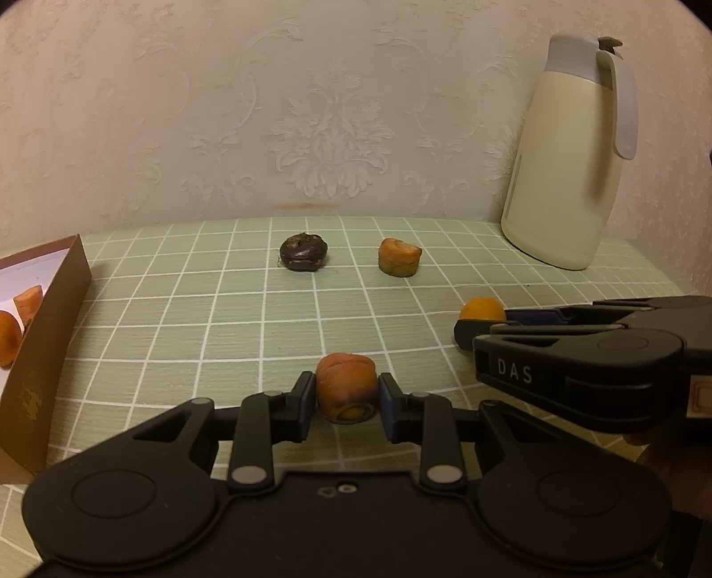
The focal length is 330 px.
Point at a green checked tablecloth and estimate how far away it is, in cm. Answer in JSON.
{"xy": [222, 320], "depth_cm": 21.6}
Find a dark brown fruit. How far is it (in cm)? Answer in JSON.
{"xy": [305, 253], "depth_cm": 26.6}
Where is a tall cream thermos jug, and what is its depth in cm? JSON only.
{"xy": [569, 155], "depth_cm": 25.9}
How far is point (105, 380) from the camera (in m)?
0.159
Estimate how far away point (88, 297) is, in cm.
22.1
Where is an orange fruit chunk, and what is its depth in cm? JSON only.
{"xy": [399, 257], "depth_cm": 26.7}
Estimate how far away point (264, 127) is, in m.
0.320
